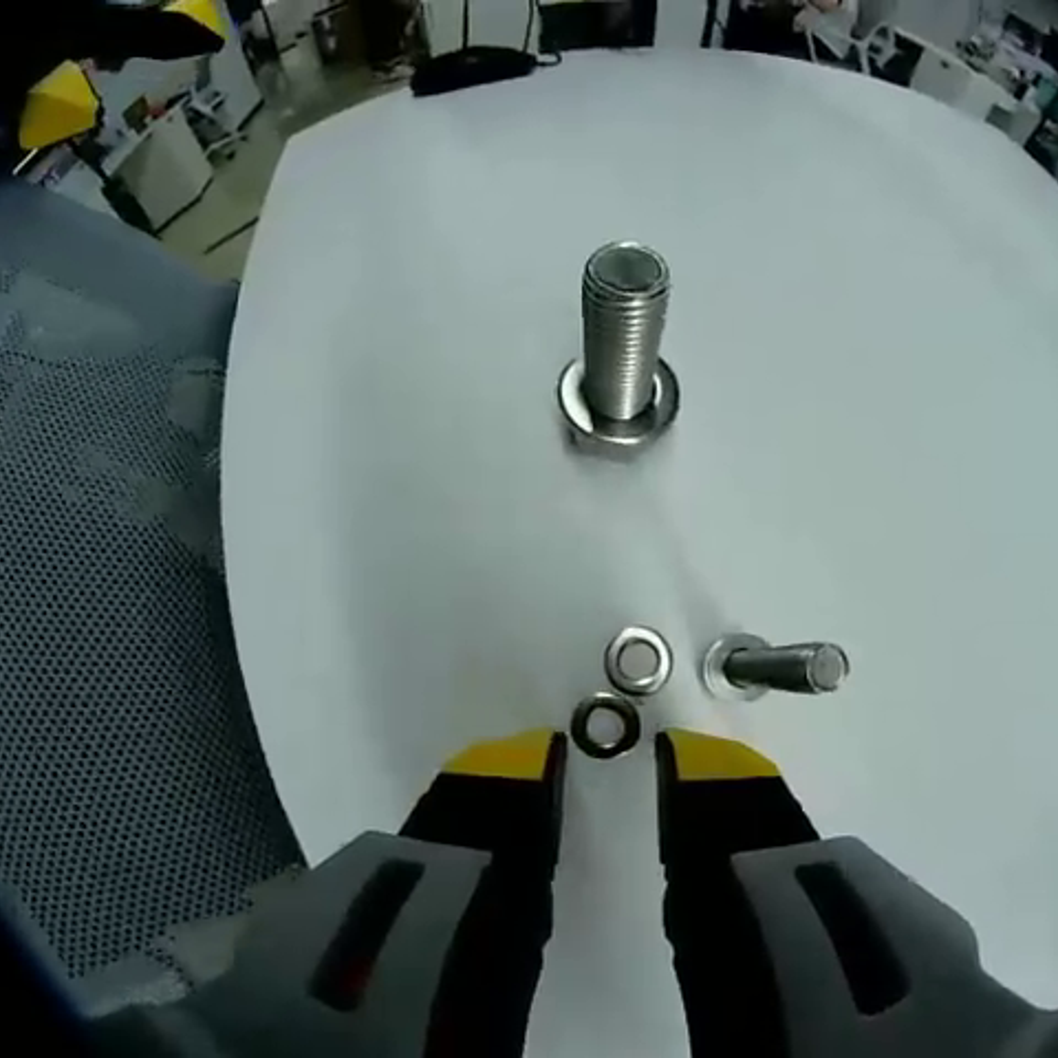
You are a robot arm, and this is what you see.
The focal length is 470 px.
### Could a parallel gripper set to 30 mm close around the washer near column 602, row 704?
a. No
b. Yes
b.

